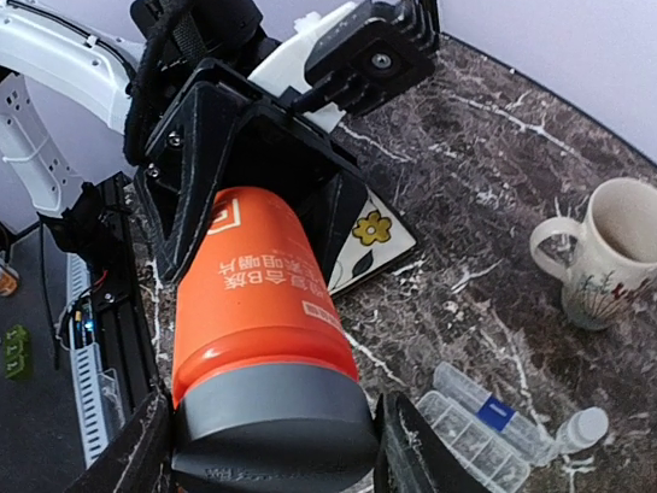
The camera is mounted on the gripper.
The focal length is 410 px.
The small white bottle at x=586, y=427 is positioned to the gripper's right.
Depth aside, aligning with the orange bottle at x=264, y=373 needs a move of 0.2 cm left and 1.7 cm up.
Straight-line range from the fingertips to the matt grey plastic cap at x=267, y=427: 1.9 cm.
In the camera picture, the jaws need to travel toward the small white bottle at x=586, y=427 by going down.
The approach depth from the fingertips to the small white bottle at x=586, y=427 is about 7.0 cm.
